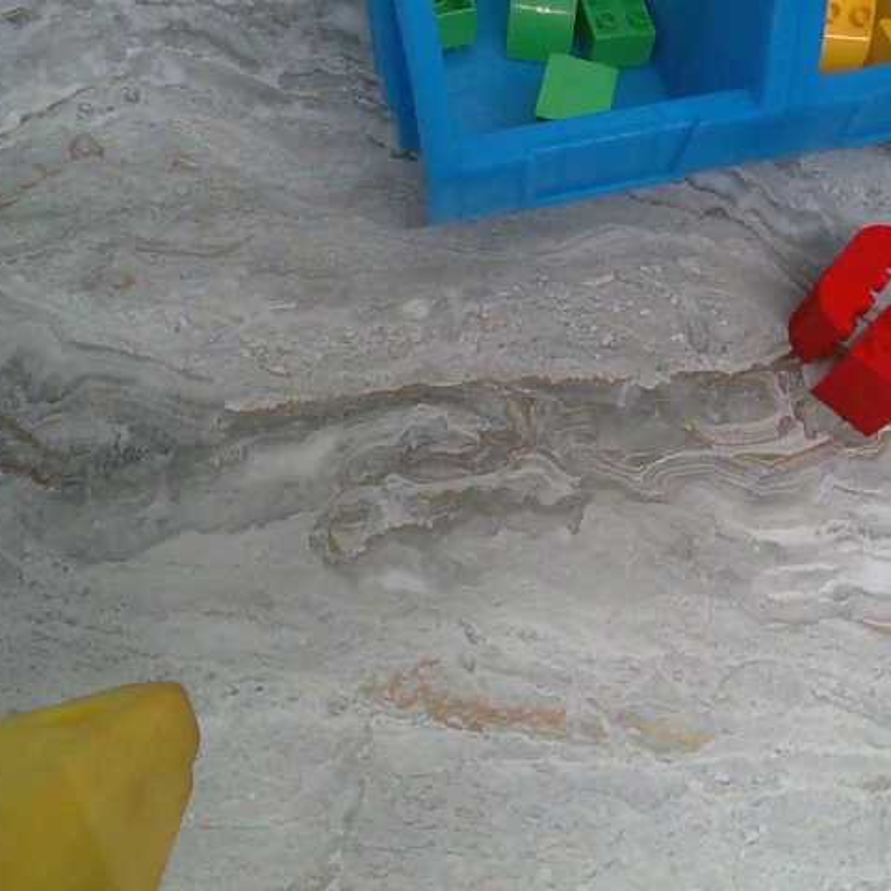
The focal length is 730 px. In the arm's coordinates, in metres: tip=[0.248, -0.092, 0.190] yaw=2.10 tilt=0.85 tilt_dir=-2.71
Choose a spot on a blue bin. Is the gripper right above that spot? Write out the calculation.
Blue bin: pixel (732, 91)
Spot straight below the gripper: (501, 739)
Offset right in the picture ~ 0.084 m
Offset up in the picture ~ 0.245 m
Picture right, in the arm's axes = (cos(yaw), sin(yaw)) = (cos(2.10), sin(2.10)) = (-0.505, 0.863)
Picture up, in the arm's axes = (-sin(yaw), cos(yaw)) = (-0.863, -0.505)
Move = offset right * picture right + offset up * picture up = 0.084 * (-0.505, 0.863) + 0.245 * (-0.863, -0.505) = (-0.254, -0.051) m
Target = tip + move = (0.248, -0.092) + (-0.254, -0.051) = (-0.006, -0.143) m
Distance to move = sqrt((-0.254)**2 + (-0.051)**2) = 0.259 m
Lined up (within 0.02 m)? 0.259 >= 0.02, so no
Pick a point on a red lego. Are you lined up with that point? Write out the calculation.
Red lego: pixel (864, 268)
Spot straight below the gripper: (501, 739)
Offset right in the picture ~ 0.145 m
Offset up in the picture ~ 0.184 m
Picture right, in the arm's axes = (cos(yaw), sin(yaw)) = (cos(2.10), sin(2.10)) = (-0.505, 0.863)
Picture up, in the arm's axes = (-sin(yaw), cos(yaw)) = (-0.863, -0.505)
Move = offset right * picture right + offset up * picture up = 0.145 * (-0.505, 0.863) + 0.184 * (-0.863, -0.505) = (-0.232, 0.032) m
Target = tip + move = (0.248, -0.092) + (-0.232, 0.032) = (0.016, -0.060) m
Distance to move = sqrt((-0.232)**2 + 0.032**2) = 0.234 m
Lined up (within 0.02 m)? 0.234 >= 0.02, so no
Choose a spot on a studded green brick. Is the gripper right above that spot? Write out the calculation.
Studded green brick: pixel (555, 36)
Spot straight below the gripper: (501, 739)
Offset right in the picture ~ 0.015 m
Offset up in the picture ~ 0.311 m
Picture right, in the arm's axes = (cos(yaw), sin(yaw)) = (cos(2.10), sin(2.10)) = (-0.505, 0.863)
Picture up, in the arm's axes = (-sin(yaw), cos(yaw)) = (-0.863, -0.505)
Move = offset right * picture right + offset up * picture up = 0.015 * (-0.505, 0.863) + 0.311 * (-0.863, -0.505) = (-0.276, -0.144) m
Target = tip + move = (0.248, -0.092) + (-0.276, -0.144) = (-0.028, -0.236) m
Distance to move = sqrt((-0.276)**2 + (-0.144)**2) = 0.311 m
Lined up (within 0.02 m)? 0.311 >= 0.02, so no
